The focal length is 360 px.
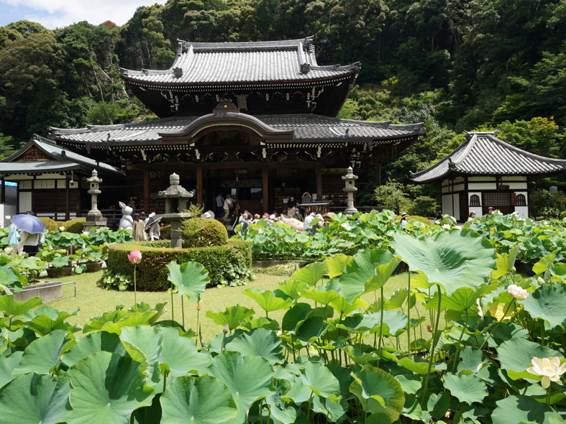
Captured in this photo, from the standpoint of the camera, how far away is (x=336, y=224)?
24.0 ft

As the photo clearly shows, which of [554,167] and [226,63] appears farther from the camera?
[226,63]

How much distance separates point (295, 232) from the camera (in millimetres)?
7302

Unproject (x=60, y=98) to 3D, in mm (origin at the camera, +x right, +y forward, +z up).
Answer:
(-20895, 32955, 10676)

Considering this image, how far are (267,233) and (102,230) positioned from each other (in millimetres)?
4021

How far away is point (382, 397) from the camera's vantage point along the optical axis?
3.91 feet

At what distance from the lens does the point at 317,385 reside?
1243 millimetres

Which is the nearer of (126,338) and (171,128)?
(126,338)

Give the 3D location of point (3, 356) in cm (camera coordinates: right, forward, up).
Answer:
(-88, 112, -45)

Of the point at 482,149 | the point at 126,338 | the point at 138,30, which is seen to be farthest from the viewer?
the point at 138,30

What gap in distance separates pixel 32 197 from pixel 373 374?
1963 cm

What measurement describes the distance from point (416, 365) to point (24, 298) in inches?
186

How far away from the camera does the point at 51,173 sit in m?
16.3

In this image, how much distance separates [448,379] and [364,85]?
35.5 m

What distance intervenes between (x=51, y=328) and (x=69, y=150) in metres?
18.5

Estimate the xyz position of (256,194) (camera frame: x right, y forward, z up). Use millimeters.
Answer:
(-1220, 16352, 802)

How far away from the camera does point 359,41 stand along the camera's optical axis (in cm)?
3547

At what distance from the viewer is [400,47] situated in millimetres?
34540

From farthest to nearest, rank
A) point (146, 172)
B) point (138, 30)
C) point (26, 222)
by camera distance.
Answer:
point (138, 30) → point (146, 172) → point (26, 222)

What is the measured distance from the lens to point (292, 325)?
1536 mm

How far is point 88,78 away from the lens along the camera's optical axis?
3611 cm

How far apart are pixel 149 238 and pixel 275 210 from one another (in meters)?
6.20

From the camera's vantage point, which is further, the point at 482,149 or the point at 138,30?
the point at 138,30
